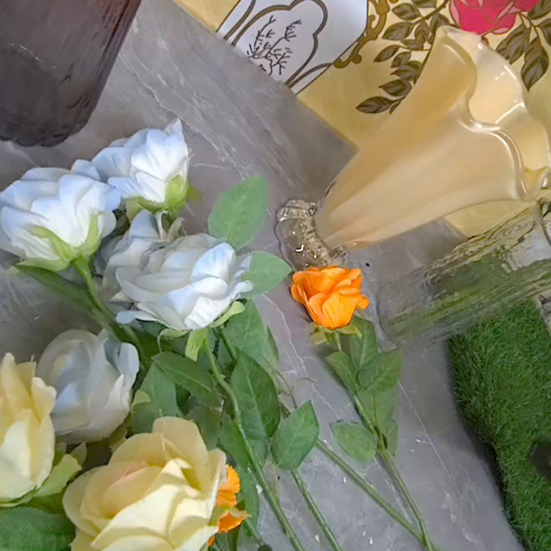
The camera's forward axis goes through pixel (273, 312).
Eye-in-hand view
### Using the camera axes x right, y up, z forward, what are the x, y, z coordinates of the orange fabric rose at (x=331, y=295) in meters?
[0.047, 0.007, 0.535]

